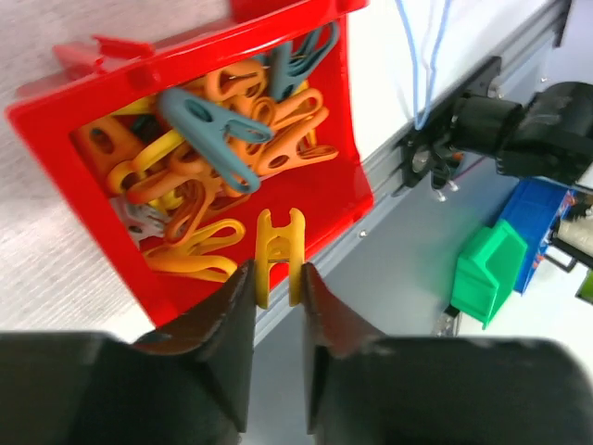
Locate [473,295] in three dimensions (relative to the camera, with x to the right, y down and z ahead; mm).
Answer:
(334, 128, 678)

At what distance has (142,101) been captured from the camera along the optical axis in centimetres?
14.5

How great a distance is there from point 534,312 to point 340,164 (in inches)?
97.66

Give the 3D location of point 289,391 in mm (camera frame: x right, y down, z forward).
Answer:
(-6, 191, 419)

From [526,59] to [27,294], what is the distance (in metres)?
0.630

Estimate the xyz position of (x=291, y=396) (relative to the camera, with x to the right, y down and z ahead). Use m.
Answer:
(-0.004, 0.201, 0.429)

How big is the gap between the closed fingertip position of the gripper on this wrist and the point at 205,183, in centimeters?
5.5

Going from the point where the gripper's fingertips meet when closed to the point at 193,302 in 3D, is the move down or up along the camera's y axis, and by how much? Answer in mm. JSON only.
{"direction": "down", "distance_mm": 18}

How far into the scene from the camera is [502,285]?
751 mm

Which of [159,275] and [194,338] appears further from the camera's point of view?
[159,275]

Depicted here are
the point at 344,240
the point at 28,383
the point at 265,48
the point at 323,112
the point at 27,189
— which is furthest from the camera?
the point at 344,240

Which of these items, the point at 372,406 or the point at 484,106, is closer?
the point at 372,406

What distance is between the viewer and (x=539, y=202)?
689 millimetres

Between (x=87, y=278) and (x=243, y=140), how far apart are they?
4.56 inches

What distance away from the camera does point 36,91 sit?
0.146 metres

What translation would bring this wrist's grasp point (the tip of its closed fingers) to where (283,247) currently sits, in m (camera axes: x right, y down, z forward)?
(0.001, -0.009, -0.008)

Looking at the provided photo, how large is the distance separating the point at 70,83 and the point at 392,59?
0.273 m

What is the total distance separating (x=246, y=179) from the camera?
0.161 meters

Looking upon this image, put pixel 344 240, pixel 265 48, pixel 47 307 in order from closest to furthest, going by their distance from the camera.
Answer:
pixel 265 48, pixel 47 307, pixel 344 240

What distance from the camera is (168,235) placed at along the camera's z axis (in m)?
0.169

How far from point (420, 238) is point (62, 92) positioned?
474 mm

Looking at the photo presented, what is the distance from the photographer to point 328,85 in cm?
22.6

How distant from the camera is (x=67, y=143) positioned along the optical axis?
99 millimetres

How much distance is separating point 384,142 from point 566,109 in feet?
0.523

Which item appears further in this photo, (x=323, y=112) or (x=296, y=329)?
(x=296, y=329)

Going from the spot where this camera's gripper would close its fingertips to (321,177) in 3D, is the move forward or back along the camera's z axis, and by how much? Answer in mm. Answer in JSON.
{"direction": "forward", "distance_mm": 92}

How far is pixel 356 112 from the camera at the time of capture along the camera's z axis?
11.84 inches
